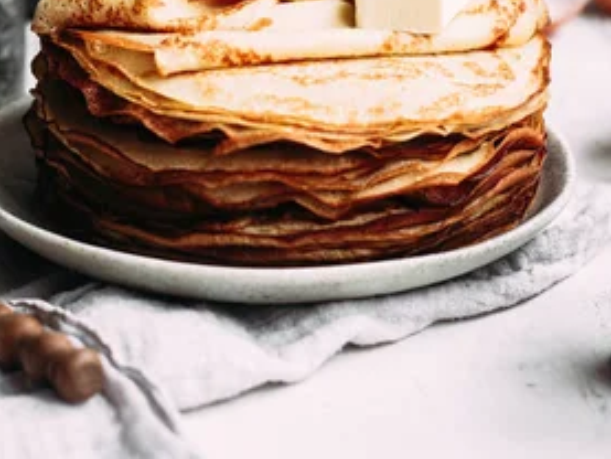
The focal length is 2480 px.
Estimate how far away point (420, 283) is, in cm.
91.6
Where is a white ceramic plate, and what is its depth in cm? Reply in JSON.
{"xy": [34, 230], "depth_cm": 92.2}
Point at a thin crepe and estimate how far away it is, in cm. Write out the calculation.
Pixel: (256, 168)
Opposite edges: (45, 159), (539, 146)
Size in pixels = sqrt((539 - 45)**2 + (159 - 146)**2) = 494 px
Physical size ~ 18.0 cm
Depth = focal length * physical size / size in pixels = 2480 * 18.0 / 494 = 90.4 cm
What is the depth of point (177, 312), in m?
0.904
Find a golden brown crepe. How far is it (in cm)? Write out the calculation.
Pixel: (279, 109)
Opposite edges: (36, 87), (543, 131)
Size in pixels = sqrt((543 - 36)**2 + (131 - 87)**2) = 509 px
Physical size ~ 18.8 cm
Depth = focal length * physical size / size in pixels = 2480 * 18.8 / 509 = 91.6 cm
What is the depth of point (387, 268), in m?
0.896
